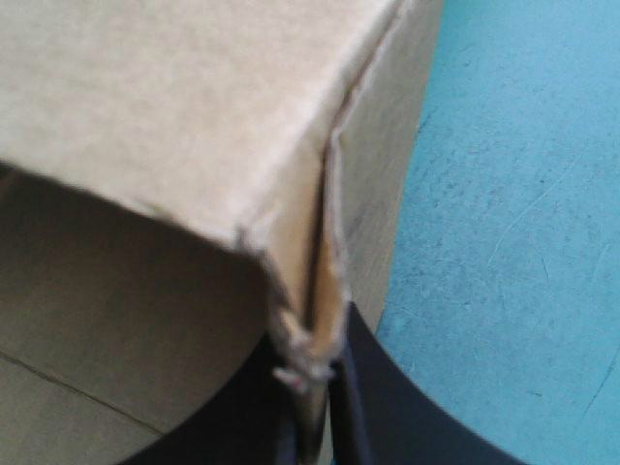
<question>If I'm looking through this camera, how far away is the point at 604,147? [meters]</question>
<answer>0.297 m, roughly.</answer>
<question>What's the range from the camera to the point at 35,434? [meters]</question>
<answer>Its depth is about 0.226 m.</answer>
<question>Estimate the distance between the camera and the point at 397,354. [meters]</question>
<answer>Estimated at 0.240 m.</answer>
<question>From the camera, how far is the point at 449,345? [meters]</question>
<answer>About 0.241 m from the camera.</answer>
<question>distance from camera to the point at 449,79? [meters]</question>
<answer>That's 0.336 m.</answer>
<question>Check: the point at 500,69 nearer than 0.8 m to camera? (Y/N)</question>
<answer>Y</answer>
